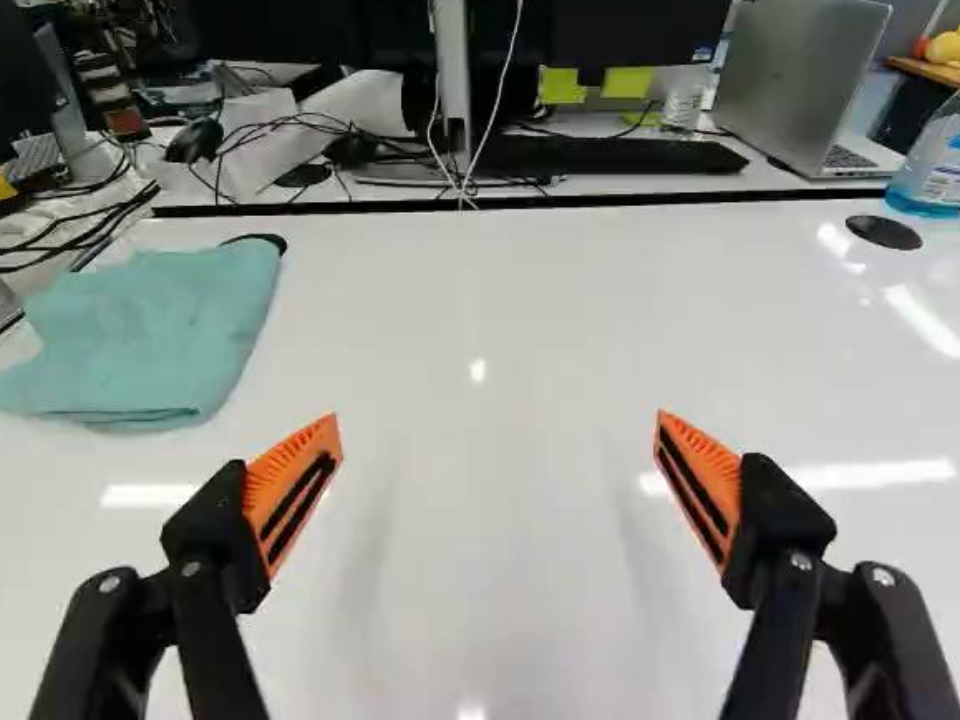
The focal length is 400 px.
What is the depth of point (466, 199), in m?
0.573
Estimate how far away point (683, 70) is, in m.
0.676
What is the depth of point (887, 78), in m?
1.909
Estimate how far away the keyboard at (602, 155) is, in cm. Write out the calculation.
True size ≈ 42.4 cm
Edge pixels: (481, 155), (741, 155)
Size in the image = 741 - 481 = 260 px
Distance = focal length * true size / size in the image = 400 * 42.4 / 260 = 65.2 cm
